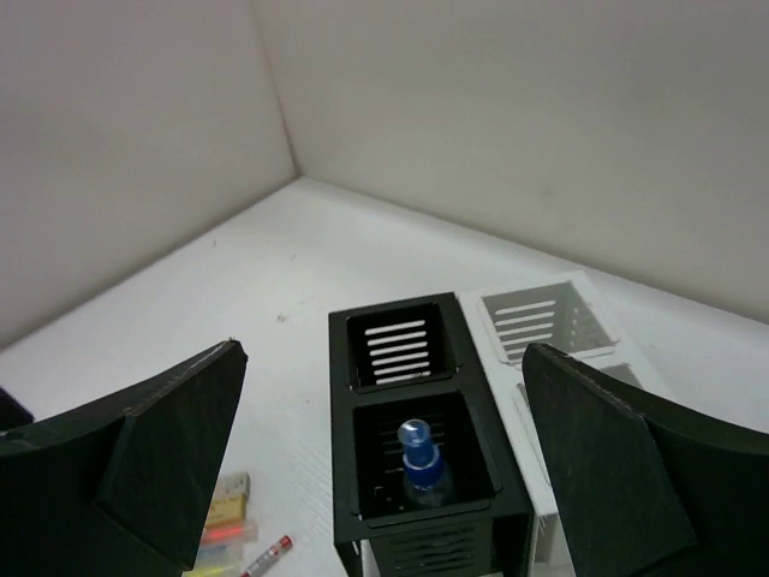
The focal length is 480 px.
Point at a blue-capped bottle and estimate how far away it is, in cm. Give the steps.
Position in the image: (428, 483)
Edges: (404, 467), (443, 459)
Apparent span = √((443 − 404)² + (467 − 459)²) = 40 px
True span ≈ 2.3 cm
Depth = focal length × true span / apparent span = 480 × 2.3 / 40 = 27.6 cm
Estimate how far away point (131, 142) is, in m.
0.668
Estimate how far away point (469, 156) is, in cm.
62.4
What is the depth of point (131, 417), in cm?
8.6
